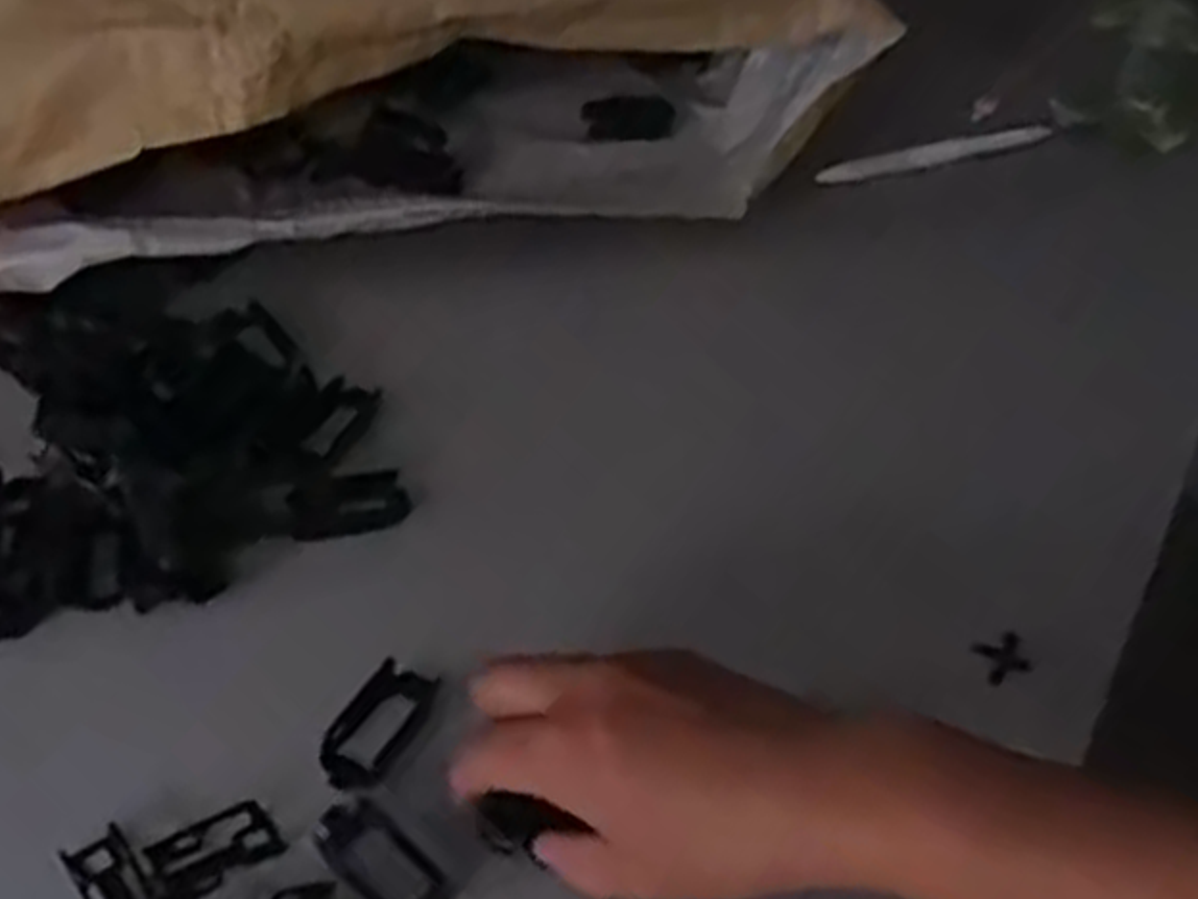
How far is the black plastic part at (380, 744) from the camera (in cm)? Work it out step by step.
Endpoints: (425, 674), (331, 787)
Physical span ≈ 5.0 cm
Span in the image = √((425 - 331)² + (787 - 674)²) = 147 px
Focal length ≈ 1440 px
Distance = focal length · physical span / span in the image = 1440 · 5.0 / 147 = 49.0 cm
